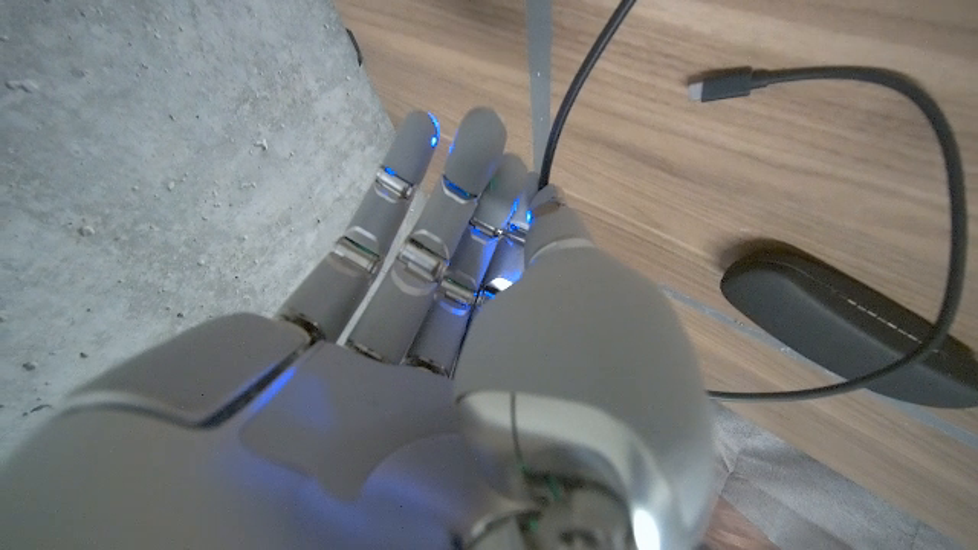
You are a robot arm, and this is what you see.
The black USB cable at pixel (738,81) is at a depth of 172 millimetres.
